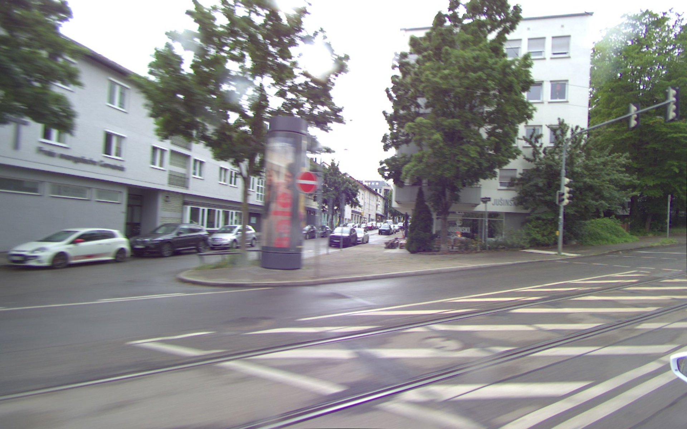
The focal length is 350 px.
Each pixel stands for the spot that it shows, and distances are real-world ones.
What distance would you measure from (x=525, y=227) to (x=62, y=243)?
71.4 ft

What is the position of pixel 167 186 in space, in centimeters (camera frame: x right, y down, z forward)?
(-1234, -203, 2436)

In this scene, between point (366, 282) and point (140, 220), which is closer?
point (366, 282)

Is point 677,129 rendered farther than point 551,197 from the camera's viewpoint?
Yes

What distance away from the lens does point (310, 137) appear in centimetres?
1340

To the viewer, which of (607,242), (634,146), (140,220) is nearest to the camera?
(607,242)

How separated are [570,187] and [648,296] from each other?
13.7 metres

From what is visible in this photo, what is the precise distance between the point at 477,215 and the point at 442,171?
10809 millimetres

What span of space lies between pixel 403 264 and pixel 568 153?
43.2 feet

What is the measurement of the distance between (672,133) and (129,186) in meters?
39.4

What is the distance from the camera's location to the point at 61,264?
42.6 feet

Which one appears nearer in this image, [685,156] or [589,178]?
[589,178]

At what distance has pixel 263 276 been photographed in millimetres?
10080

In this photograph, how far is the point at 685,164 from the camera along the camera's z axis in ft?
95.5

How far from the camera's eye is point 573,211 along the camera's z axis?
68.6 feet

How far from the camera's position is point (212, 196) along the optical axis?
96.5ft

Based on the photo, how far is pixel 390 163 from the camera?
20684mm

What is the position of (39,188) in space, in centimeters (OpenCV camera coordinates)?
(-1465, -133, 1683)

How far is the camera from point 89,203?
756 inches

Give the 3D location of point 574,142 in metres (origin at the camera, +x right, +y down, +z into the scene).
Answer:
(12.62, -3.97, 19.45)

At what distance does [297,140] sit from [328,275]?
4.46 m

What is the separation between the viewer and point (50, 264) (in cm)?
1278

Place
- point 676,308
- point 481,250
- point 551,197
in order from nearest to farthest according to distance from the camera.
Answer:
point 676,308 < point 481,250 < point 551,197
